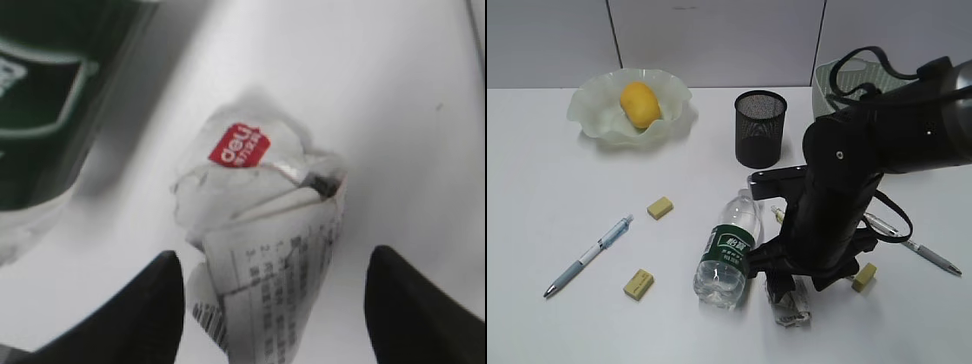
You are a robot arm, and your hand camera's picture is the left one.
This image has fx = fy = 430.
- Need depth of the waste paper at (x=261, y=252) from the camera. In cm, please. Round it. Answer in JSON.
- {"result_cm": 11}
